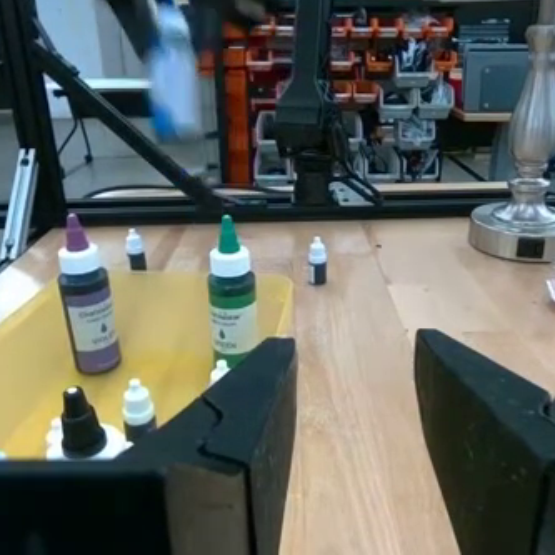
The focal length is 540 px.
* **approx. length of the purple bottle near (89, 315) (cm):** 11.9
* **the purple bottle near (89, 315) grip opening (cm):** 3.5
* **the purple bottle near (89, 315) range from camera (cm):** 38.3
